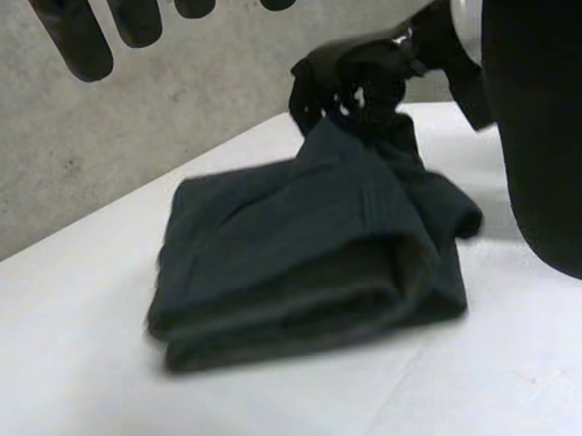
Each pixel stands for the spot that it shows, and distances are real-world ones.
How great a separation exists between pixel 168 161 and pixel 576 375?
2.182 ft

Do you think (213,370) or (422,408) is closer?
(422,408)

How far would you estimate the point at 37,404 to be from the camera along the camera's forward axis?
371 mm

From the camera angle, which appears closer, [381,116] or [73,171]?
[381,116]

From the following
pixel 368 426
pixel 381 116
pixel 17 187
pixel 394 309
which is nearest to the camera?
pixel 368 426

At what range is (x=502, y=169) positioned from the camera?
1.742 ft

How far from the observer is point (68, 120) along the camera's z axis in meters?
0.684

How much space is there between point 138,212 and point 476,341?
48.8 cm

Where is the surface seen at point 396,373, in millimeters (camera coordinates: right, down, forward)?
(64, 94, 314)

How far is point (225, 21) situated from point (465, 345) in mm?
727

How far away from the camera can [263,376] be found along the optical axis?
33.9 centimetres

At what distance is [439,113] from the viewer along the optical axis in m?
0.749

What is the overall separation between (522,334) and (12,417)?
0.350 meters

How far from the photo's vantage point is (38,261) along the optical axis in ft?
2.015

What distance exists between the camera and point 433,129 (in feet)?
2.267

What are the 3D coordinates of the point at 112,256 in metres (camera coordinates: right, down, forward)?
(-0.199, 0.042, 0.569)

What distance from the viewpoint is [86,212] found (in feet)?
2.370

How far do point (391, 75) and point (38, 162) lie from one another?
0.482m

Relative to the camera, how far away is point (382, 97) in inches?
16.89

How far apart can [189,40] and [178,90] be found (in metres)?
0.084

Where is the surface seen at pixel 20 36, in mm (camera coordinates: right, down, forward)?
(-341, -228, 624)

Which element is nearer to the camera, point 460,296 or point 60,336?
point 460,296

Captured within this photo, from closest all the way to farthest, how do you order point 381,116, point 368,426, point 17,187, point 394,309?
1. point 368,426
2. point 394,309
3. point 381,116
4. point 17,187
